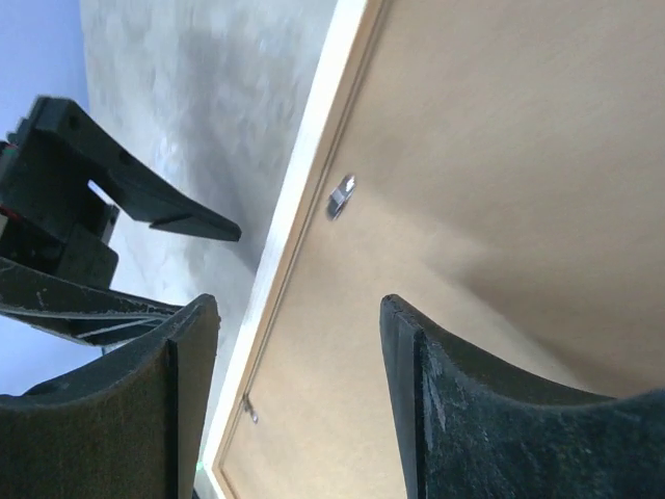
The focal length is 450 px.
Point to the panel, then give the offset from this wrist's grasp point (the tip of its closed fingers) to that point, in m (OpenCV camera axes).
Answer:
(530, 156), offset (0.072, -0.046, -0.007)

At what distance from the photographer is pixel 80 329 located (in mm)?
236

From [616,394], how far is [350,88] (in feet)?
0.48

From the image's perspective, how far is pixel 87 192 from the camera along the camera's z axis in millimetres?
254

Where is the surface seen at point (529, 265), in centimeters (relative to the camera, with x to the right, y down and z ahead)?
(6.3, 0.5, 14.9)

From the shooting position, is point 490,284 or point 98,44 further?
point 98,44

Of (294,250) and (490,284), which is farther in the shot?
(294,250)

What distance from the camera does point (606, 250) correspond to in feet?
0.43

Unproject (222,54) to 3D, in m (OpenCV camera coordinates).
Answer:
(-0.066, -0.116, 0.266)

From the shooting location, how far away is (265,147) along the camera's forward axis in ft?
0.82

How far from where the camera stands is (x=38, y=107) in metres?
0.21

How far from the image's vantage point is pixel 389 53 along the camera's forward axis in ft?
0.57

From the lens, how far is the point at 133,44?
0.37 m

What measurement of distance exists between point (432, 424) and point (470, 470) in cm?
2.0

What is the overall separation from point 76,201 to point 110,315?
68 mm

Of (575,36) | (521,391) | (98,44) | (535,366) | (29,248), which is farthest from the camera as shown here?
(98,44)

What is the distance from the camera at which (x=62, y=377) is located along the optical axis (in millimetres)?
79

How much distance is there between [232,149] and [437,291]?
0.17 meters

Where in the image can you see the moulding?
(307, 156)
